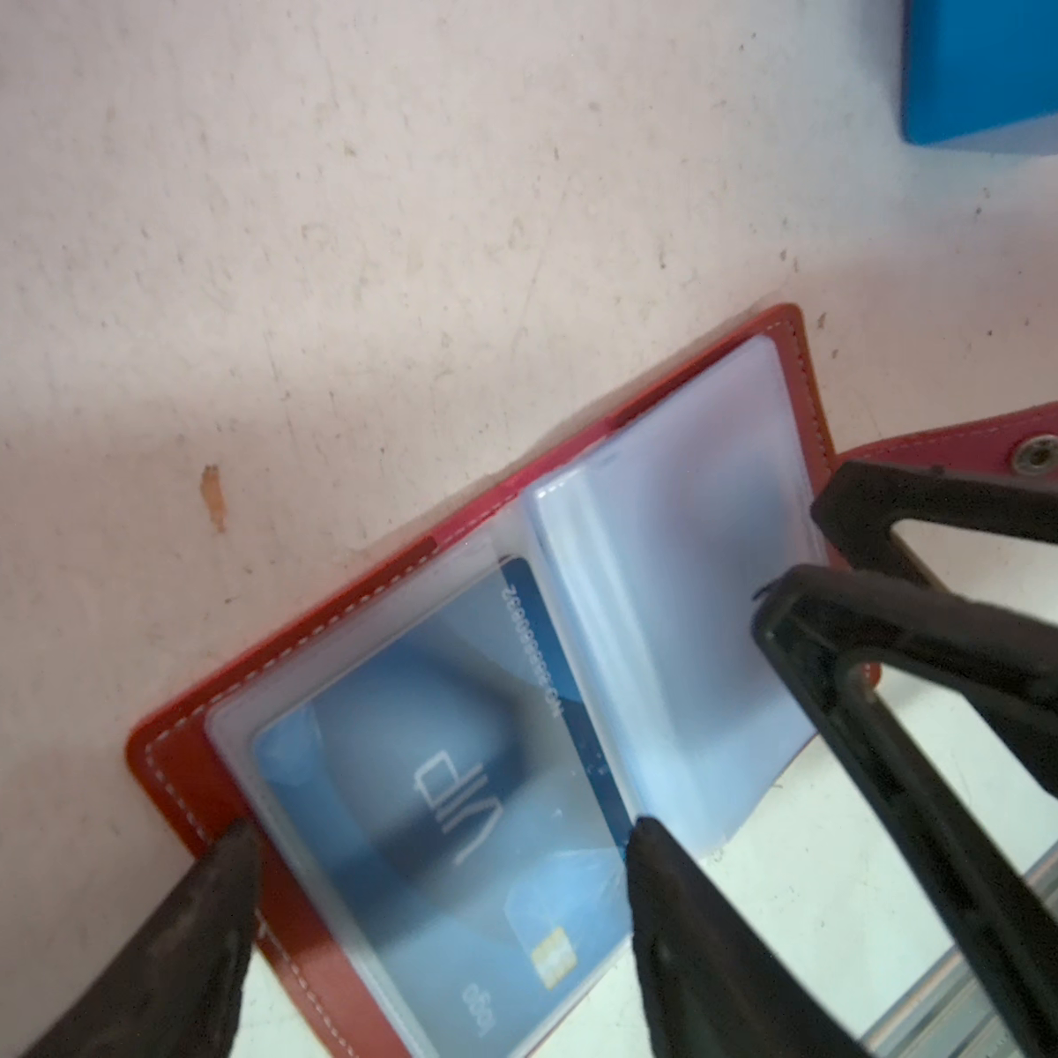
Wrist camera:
The physical width of the blue VIP card comes out to six centimetres.
The distance from the blue VIP card at [436, 777] to the red card holder at [1048, 443] is fourteen centimetres.
